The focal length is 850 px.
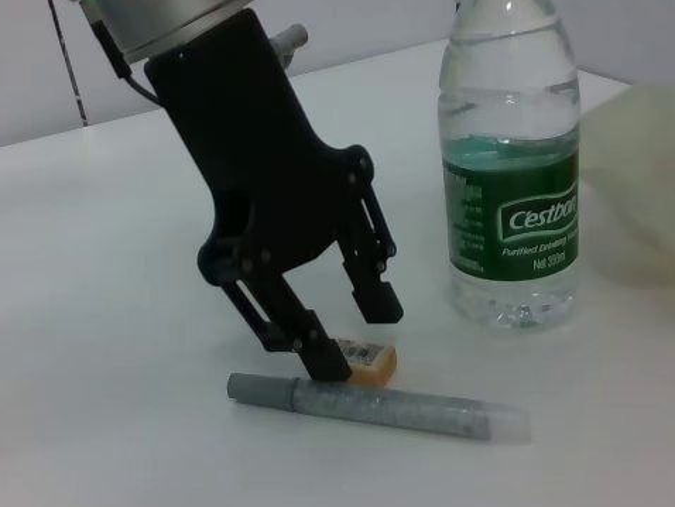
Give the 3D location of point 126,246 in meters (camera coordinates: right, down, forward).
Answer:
(-0.139, -0.005, 0.560)

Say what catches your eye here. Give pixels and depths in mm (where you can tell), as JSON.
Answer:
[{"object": "small tan eraser", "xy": [369, 362], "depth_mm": 380}, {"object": "water bottle", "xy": [513, 168]}, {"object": "grey glitter glue stick", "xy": [379, 408], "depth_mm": 357}]

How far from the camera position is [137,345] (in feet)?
1.46

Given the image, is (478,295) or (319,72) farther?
(319,72)

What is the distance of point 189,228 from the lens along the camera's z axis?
57.6 centimetres

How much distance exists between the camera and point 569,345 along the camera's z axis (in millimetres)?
398

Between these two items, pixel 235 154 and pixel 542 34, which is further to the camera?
pixel 542 34

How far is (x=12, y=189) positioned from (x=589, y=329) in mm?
481

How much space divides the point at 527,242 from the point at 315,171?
0.362ft

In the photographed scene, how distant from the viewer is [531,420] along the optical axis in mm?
354

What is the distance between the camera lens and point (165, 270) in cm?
52.3

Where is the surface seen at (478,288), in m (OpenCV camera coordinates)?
(0.066, 0.017, 0.407)

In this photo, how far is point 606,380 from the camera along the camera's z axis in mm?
371

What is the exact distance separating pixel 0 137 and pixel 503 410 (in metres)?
0.62

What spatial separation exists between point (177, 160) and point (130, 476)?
39.0cm

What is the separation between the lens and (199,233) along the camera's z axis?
1.851 ft

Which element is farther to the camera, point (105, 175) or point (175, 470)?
point (105, 175)

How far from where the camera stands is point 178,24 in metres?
0.29
